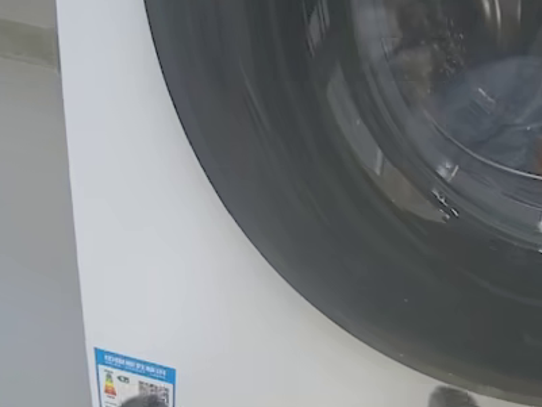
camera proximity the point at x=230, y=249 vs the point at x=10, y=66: the point at x=230, y=249
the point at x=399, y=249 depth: 37.4 centimeters
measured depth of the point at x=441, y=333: 38.3 centimeters
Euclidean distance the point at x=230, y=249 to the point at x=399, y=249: 11.3 centimeters
